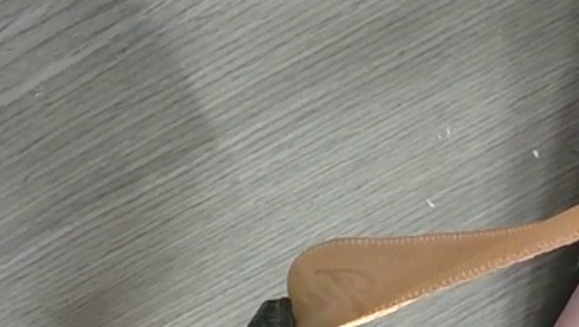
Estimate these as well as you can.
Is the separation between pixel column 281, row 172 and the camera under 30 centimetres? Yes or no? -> yes
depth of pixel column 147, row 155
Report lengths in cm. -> About 17.8 centimetres from the camera.
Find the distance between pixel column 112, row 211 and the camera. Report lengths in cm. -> The camera is 18.3 centimetres from pixel column 112, row 211.
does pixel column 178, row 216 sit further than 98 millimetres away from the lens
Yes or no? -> yes
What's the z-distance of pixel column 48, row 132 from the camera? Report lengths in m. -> Around 0.168 metres.
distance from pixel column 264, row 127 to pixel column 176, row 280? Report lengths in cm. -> It's about 5.1 centimetres.
